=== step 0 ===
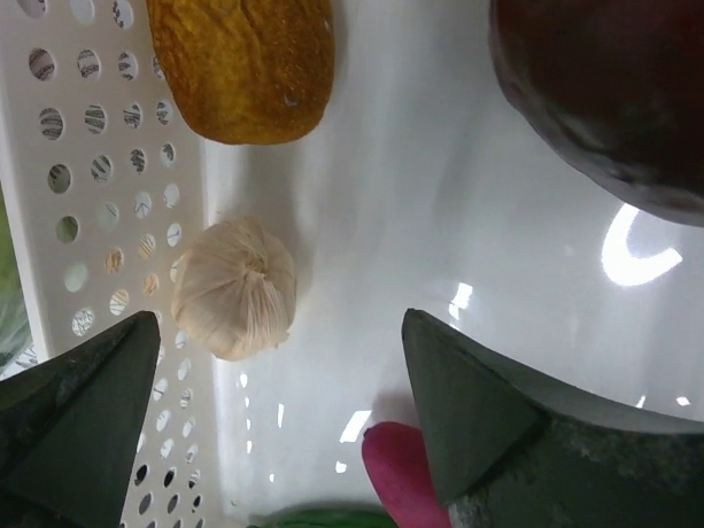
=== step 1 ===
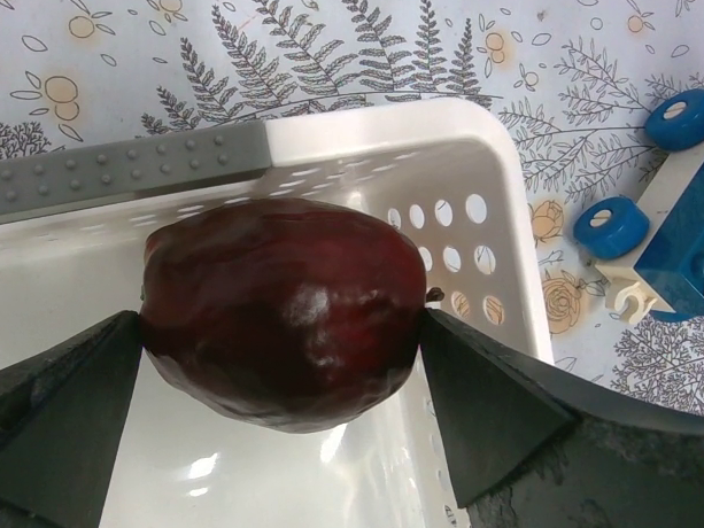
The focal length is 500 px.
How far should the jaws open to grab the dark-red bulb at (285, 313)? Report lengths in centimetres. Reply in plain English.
The dark-red bulb at (285, 313) has a width of 7.7 cm.
